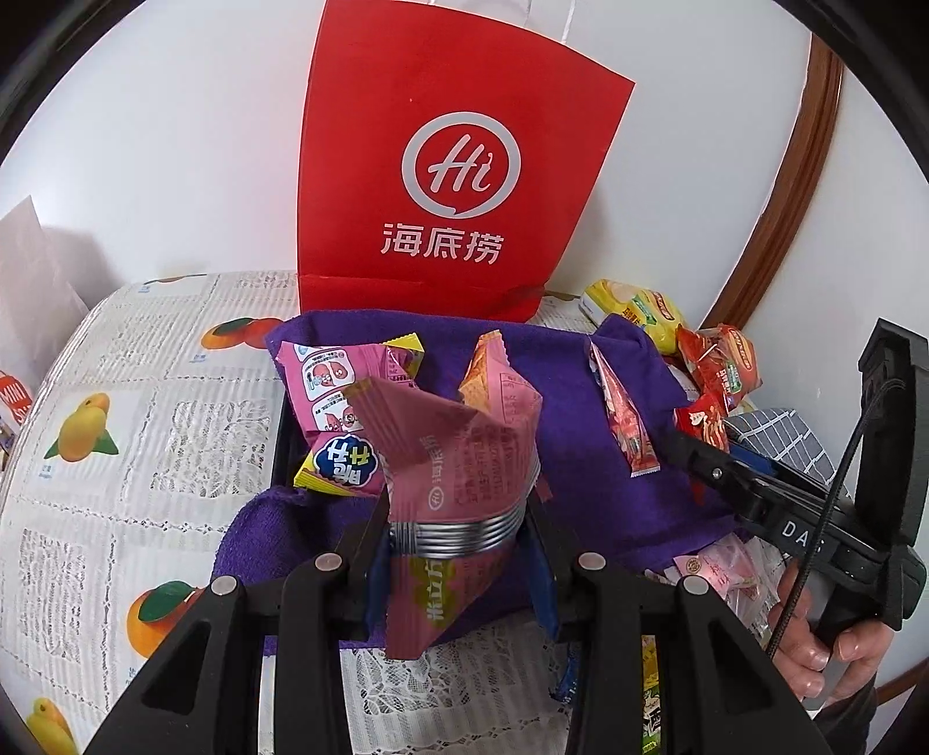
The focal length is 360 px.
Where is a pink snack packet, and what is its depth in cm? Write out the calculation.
Location: (317, 373)
Edges: (343, 493), (346, 345)
Size in the image = √((346 − 343)² + (493 − 345)²) = 148 px
Real size ≈ 7.5 cm
Distance from the camera = focal length × real size ÷ size in the image = 360 × 7.5 ÷ 148 = 18.2 cm
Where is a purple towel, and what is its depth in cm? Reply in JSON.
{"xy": [646, 520], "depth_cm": 21.9}
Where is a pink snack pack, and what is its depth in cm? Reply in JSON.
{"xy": [459, 462], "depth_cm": 8.6}
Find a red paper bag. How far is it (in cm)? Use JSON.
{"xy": [456, 143], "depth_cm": 19.2}
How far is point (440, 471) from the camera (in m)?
0.086
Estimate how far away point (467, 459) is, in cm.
8.6
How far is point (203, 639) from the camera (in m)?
0.047
